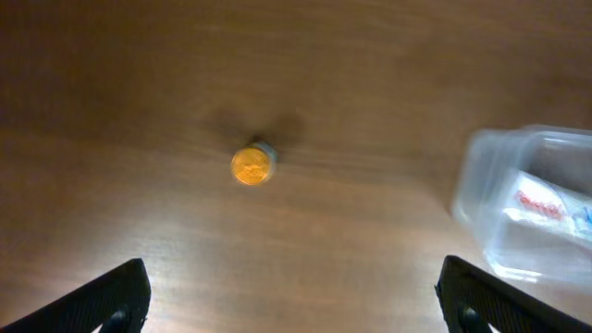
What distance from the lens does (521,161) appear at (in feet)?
1.12

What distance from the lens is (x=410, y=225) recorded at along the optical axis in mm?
366

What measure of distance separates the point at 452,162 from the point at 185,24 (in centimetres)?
34.5

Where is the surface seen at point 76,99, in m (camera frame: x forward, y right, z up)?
(0.363, -0.270, 0.083)

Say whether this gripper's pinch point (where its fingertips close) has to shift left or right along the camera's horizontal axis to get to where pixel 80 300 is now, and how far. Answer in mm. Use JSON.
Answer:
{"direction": "left", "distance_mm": 48}

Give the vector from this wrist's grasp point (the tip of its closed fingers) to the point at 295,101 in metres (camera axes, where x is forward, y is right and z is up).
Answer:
(0.252, -0.001, 0.110)

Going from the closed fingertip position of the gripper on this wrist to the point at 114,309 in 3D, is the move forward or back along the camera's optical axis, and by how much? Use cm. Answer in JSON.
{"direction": "back", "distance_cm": 1.8}

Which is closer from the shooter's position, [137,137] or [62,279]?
[137,137]

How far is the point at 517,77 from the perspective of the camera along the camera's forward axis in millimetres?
325

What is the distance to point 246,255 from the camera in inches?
15.30

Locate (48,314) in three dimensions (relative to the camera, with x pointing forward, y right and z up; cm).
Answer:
(6.1, -5.1, -3.1)

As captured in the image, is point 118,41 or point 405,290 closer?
point 118,41

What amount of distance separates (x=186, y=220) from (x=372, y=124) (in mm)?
260

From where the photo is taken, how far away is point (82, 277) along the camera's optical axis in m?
0.41

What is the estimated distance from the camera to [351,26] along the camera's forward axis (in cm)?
32.7

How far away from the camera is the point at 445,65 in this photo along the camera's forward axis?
32.8 cm

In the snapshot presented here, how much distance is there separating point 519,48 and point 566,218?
20.7cm

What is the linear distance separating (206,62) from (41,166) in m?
0.26

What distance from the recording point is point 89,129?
0.37m

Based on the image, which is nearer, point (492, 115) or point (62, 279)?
point (492, 115)

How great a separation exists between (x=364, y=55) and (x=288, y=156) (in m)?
0.14

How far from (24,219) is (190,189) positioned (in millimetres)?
237

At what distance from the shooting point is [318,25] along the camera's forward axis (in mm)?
329

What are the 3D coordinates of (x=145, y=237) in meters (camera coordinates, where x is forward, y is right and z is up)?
(0.392, -0.199, -0.092)

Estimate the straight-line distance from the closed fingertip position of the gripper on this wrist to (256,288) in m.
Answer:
0.33

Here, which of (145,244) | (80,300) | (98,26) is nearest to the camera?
(80,300)

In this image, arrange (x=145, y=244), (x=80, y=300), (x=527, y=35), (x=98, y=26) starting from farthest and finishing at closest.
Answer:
(x=145, y=244), (x=98, y=26), (x=527, y=35), (x=80, y=300)
